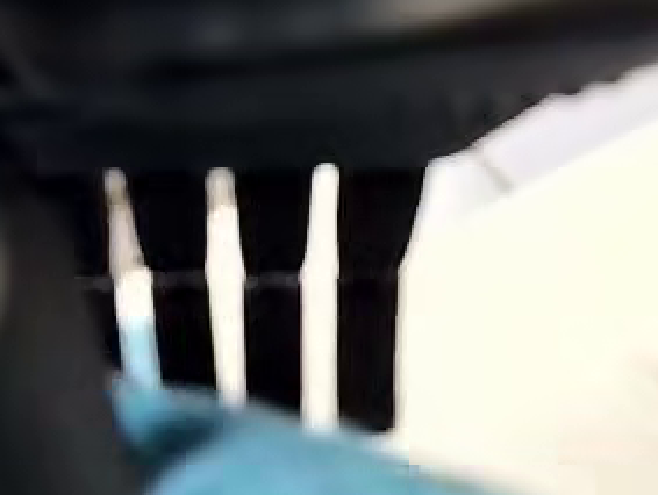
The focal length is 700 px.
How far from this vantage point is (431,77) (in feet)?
0.209

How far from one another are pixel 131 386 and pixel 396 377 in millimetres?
52

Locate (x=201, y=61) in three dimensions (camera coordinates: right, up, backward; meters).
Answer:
(-0.011, 0.015, -0.058)

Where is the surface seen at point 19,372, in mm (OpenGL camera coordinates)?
(-29, -12, -62)

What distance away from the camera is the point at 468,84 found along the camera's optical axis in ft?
0.215

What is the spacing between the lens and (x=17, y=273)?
0.062 metres

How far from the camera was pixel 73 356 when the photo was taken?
0.223 feet

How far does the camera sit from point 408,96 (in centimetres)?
6.6

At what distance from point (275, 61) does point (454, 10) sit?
0.048 ft

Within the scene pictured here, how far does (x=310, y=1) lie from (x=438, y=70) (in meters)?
0.014

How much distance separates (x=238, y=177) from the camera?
106 millimetres

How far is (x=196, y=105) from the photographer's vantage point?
63mm

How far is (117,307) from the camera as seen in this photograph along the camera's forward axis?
0.122 metres

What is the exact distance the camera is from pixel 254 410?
0.122 metres

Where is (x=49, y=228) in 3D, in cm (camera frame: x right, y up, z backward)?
(-2.8, 0.2, -6.7)

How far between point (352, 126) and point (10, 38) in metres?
0.032
